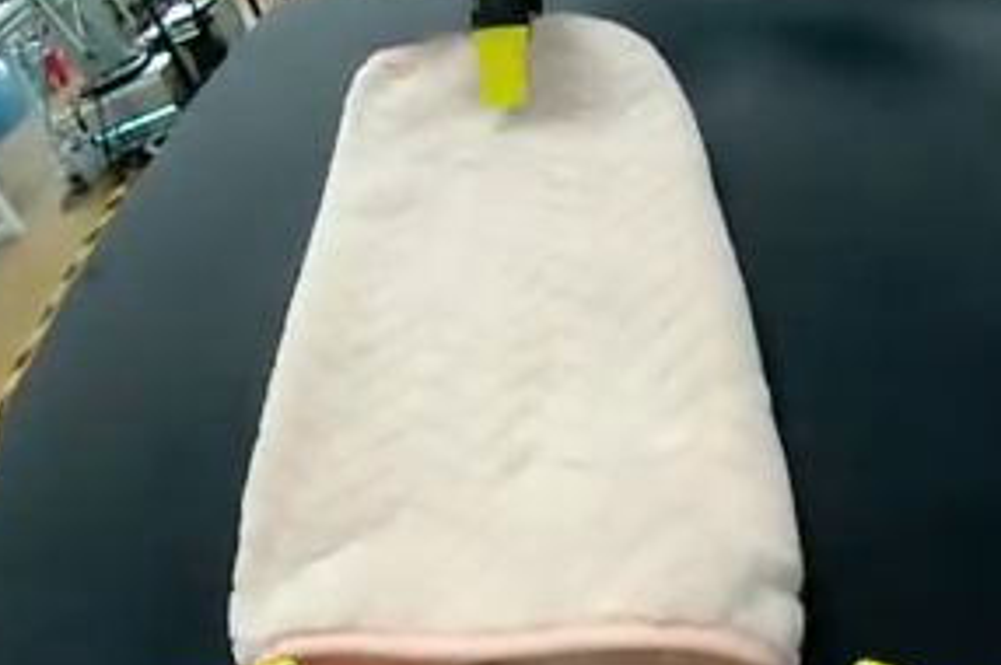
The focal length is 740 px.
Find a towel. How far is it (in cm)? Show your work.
Location: (519, 407)
Endpoints: (259, 426), (759, 363)
Span in pixels = sqrt((759 - 259)^2 + (426 - 363)^2) = 504 px
Actual span: about 16.7 cm
Distance = focal length * actual span / span in pixels = 740 * 16.7 / 504 = 24.5 cm
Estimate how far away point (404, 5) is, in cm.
57.0
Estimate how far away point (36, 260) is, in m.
1.97
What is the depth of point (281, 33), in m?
0.60
